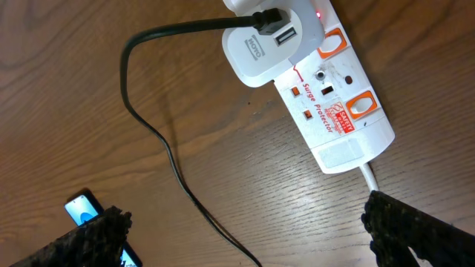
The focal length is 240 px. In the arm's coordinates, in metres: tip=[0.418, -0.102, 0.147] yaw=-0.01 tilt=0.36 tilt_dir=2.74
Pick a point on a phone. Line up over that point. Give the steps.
Phone: pixel (83, 207)
Going straight down, the gripper lands at: (288, 123)
Error right in the picture ≈ -0.315 m
Error up in the picture ≈ -0.167 m
Picture right, in the arm's axes = (cos(yaw), sin(yaw)) = (cos(-0.01), sin(-0.01)) = (1.000, -0.010)
Picture up, in the arm's axes = (-sin(yaw), cos(yaw)) = (0.010, 1.000)
Move = error right × picture right + error up × picture up = -0.315 × (1.000, -0.010) + (-0.167) × (0.010, 1.000) = (-0.317, -0.164) m
Goal = tip + move = (0.418, -0.102) + (-0.317, -0.164) = (0.101, -0.266) m
Length of the move = √((-0.317)² + (-0.164)²) = 0.357 m
Lined up before moving (within 0.02 m)? 0.357 ≥ 0.02, so no
